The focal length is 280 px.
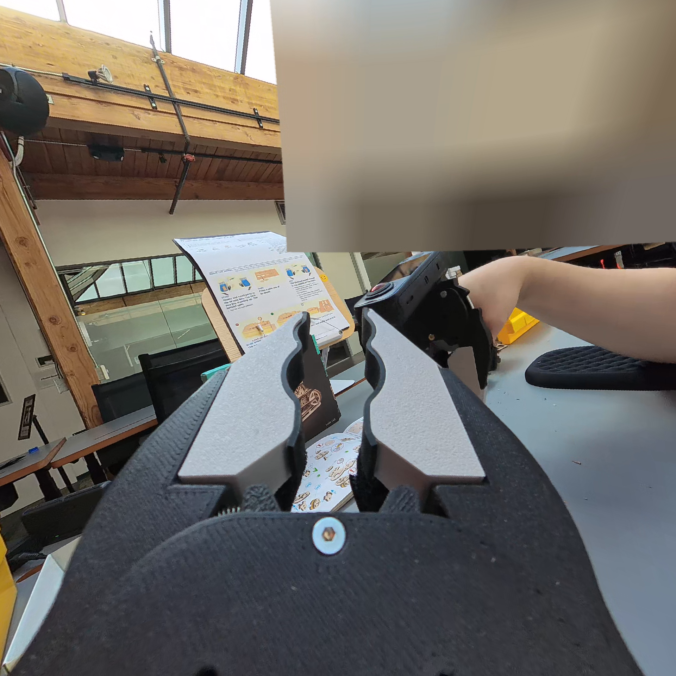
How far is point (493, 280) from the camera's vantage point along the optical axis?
0.289 metres

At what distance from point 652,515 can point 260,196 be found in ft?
17.852

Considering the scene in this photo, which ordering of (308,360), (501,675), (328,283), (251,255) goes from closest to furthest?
1. (501,675)
2. (308,360)
3. (251,255)
4. (328,283)

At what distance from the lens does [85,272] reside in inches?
137.67

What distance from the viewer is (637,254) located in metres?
2.413

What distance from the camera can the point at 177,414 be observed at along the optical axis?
79 mm

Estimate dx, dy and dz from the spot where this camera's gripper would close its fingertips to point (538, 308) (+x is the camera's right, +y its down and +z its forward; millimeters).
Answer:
(220, -18, 158)

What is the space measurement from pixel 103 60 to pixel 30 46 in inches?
19.30

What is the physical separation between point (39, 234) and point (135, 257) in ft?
4.993

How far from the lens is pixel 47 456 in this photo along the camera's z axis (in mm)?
1313

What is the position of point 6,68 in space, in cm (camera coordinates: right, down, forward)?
(-215.0, -175.0, 184.1)

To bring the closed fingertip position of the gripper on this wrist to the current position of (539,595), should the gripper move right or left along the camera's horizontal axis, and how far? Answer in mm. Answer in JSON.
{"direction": "right", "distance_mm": 31}

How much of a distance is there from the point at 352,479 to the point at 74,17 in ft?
14.652

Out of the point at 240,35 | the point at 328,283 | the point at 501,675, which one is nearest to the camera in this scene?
the point at 501,675

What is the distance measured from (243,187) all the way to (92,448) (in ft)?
14.506

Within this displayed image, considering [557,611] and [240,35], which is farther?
[240,35]

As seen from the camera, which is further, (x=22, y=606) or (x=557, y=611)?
(x=22, y=606)

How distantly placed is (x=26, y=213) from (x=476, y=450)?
327.7 cm

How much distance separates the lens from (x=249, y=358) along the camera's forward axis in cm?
9.9

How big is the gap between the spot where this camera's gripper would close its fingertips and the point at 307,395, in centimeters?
36.5

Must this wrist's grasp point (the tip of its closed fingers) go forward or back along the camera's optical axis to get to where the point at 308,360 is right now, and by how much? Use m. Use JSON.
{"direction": "forward", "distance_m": 0.351}

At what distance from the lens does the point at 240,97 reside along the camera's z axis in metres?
3.386

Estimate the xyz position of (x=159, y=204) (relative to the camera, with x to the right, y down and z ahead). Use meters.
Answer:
(-2.434, -1.829, 3.871)

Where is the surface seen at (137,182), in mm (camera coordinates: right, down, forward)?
(-2620, -2023, 3699)

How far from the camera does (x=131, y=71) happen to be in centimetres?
269.1

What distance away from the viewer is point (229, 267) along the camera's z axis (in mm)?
674

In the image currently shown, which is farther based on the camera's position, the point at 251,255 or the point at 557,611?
the point at 251,255
